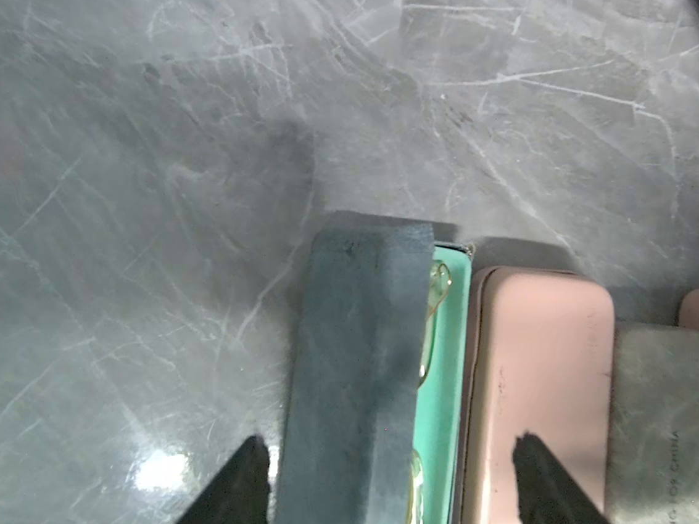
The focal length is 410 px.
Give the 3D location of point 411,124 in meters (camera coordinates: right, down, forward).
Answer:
(0.032, -0.066, 0.203)

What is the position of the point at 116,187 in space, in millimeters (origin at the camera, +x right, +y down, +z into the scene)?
(-97, -31, 188)

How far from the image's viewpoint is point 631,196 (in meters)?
0.222

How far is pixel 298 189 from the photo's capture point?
7.77 inches

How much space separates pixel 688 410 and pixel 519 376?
3.79 inches

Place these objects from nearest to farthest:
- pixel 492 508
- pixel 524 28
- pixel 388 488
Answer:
pixel 388 488
pixel 492 508
pixel 524 28

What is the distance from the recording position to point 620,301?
0.731 feet

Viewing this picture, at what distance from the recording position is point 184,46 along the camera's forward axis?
0.620 feet

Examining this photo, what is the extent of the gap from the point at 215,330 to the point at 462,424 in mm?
121

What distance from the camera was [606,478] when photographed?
19.1 cm

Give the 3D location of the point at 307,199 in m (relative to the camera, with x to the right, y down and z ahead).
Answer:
(-0.019, -0.029, 0.198)

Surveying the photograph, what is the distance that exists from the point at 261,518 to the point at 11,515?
0.169m

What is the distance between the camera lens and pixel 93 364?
7.47 inches

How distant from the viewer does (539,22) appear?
0.211 m

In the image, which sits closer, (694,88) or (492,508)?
(492,508)

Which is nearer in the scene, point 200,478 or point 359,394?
point 359,394

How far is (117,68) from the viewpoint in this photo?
186 mm

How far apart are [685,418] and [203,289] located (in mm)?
238

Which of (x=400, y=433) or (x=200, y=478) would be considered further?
(x=200, y=478)

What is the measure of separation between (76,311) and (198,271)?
4.8 centimetres

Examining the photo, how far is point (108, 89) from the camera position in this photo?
186 millimetres

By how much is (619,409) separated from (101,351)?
0.231 metres

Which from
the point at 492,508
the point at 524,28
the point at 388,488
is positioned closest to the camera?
the point at 388,488
